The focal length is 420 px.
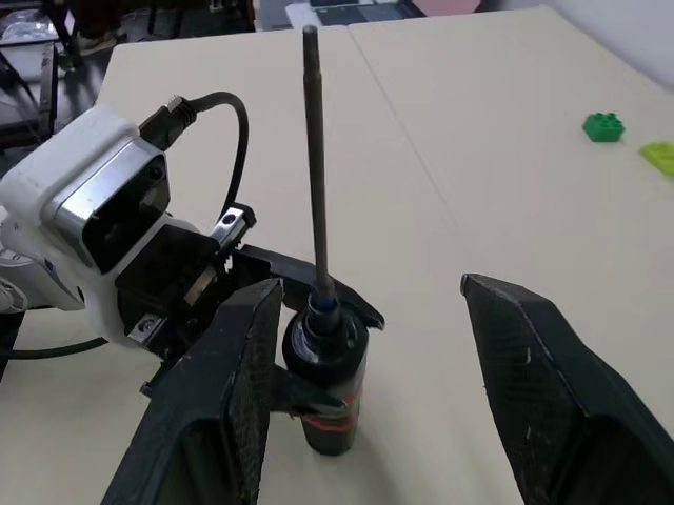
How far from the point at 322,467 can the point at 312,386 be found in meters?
0.135

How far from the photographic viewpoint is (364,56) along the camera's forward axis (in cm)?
64.6

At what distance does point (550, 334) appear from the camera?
6.9 centimetres

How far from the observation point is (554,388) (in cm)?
6.3

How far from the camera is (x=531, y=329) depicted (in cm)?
7.0

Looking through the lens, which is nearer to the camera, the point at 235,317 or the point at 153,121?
the point at 235,317

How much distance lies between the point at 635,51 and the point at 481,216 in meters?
0.461

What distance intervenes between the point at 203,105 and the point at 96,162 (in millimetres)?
69

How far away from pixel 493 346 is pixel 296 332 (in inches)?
3.69

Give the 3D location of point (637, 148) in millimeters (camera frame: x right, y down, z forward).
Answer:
(364, -122, 489)

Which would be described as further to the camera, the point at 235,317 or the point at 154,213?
the point at 154,213

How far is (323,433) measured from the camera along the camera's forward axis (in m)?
0.234

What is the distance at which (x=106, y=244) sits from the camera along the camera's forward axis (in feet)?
0.498

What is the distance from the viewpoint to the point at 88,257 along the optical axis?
0.146 meters

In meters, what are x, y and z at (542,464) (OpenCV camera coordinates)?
(0.034, 0.035, 0.066)

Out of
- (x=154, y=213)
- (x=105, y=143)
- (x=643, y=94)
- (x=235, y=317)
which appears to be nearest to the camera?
(x=235, y=317)

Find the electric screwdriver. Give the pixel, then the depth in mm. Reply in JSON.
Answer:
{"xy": [328, 388], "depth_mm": 162}

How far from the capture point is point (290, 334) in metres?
0.168
